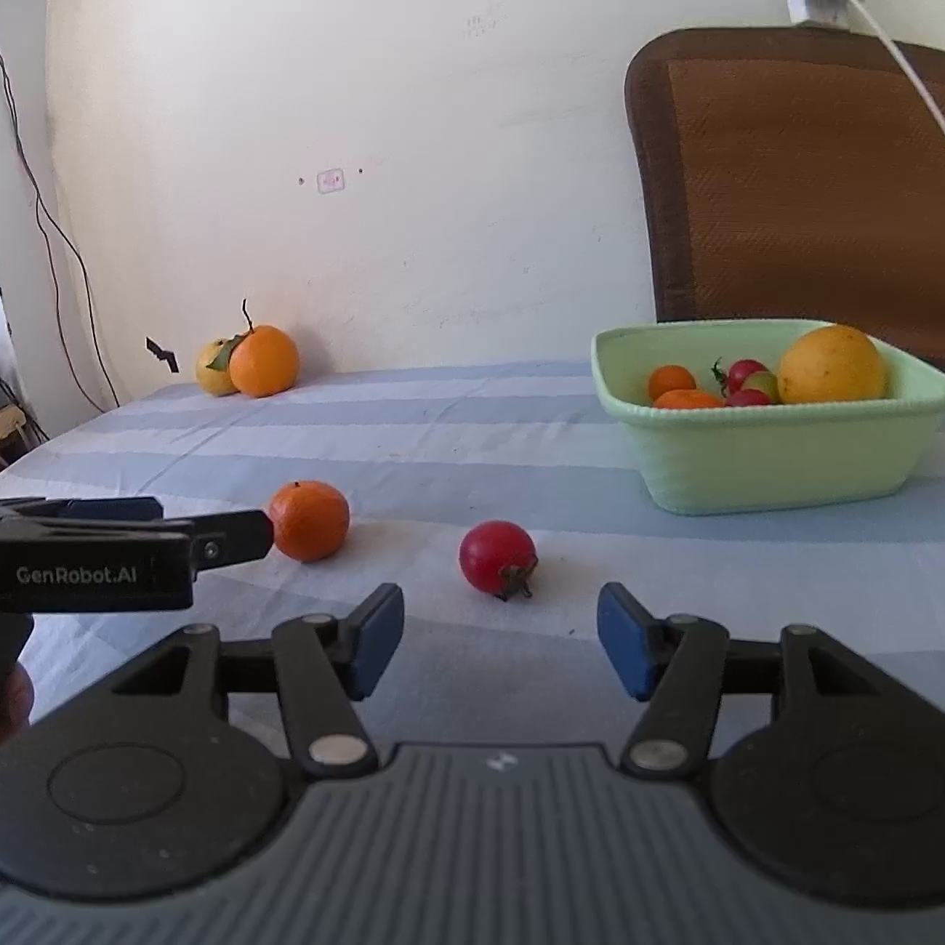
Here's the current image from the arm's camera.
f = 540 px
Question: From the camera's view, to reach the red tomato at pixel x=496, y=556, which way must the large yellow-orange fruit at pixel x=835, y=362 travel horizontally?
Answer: Left

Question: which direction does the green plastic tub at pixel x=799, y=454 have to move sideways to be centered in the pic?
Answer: Left

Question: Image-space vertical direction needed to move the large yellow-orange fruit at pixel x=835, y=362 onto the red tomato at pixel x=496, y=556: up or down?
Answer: Down

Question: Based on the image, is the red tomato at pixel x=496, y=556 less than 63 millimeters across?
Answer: Yes

